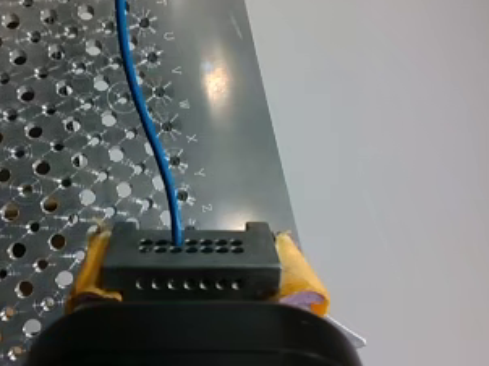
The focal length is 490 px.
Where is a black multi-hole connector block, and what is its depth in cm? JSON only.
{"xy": [225, 266], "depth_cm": 10.9}
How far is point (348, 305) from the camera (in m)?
0.30
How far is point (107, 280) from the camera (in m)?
0.11
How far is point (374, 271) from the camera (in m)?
0.30
